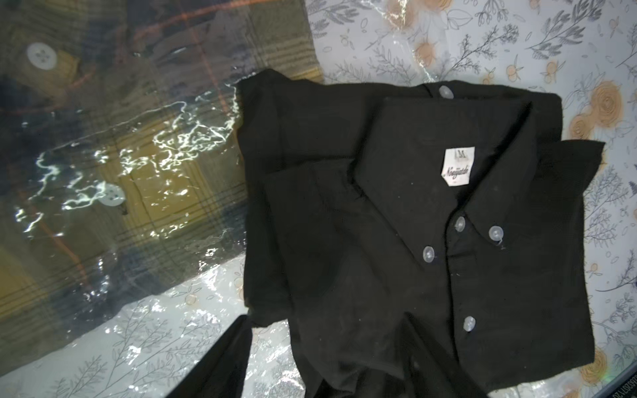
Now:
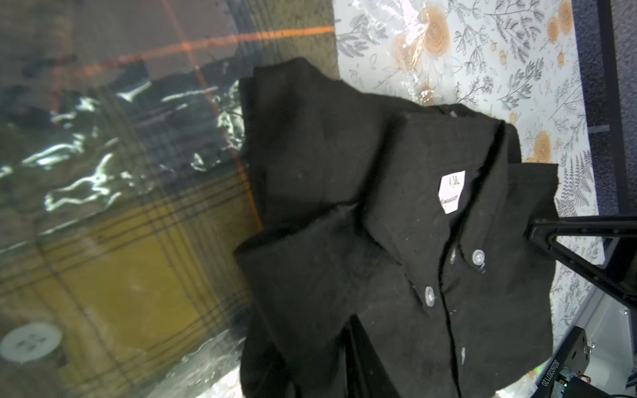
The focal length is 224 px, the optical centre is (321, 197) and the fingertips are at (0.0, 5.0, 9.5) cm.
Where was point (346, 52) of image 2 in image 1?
[336, 20]
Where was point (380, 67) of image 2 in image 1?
[372, 30]
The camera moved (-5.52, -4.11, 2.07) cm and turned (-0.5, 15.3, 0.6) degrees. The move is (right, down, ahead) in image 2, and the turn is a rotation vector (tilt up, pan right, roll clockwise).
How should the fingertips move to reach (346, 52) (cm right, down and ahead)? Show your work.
Match in image 1: (336, 20)
Lens distortion: small
With the camera's turn undone = (336, 20) rotated by (0.5, -15.3, -0.6) degrees = (274, 14)
Disparity in x = 274 − 346 = -72 px
Pixels from centre = 274 − 321 = -47 px
Depth = (focal length × move right − pixels from centre × move ahead) / disparity = (224 × (-5.52) − (-47) × 2.07) / (-72) = (-1236.48 − (-97.29)) / (-72) = -1139.19 / (-72) = 15.8 cm
Right of the camera ≈ 1.7 cm
Down from the camera ≈ -9.6 cm
From the fingertips = (right, down, depth) − fingertips = (1.7, -9.6, 15.8) − (0.0, 5.0, 9.5) = (1.7, -14.6, 6.3) cm
Between the fingers? no
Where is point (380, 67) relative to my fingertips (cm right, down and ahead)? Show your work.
Match in image 1: (372, 30)
Lens distortion: small
With the camera's turn undone = (372, 30) rotated by (0.5, -15.3, -0.6) degrees = (310, 31)
Disparity in x = 310 − 380 = -70 px
Pixels from centre = 310 − 321 = -11 px
Depth = (focal length × move right − pixels from centre × move ahead) / disparity = (224 × (-5.52) − (-11) × 2.07) / (-70) = (-1236.48 − (-22.77)) / (-70) = -1213.71 / (-70) = 17.3 cm
Right of the camera ≈ 4.6 cm
Down from the camera ≈ -9.3 cm
From the fingertips = (right, down, depth) − fingertips = (4.6, -9.3, 17.3) − (0.0, 5.0, 9.5) = (4.6, -14.3, 7.8) cm
Between the fingers? no
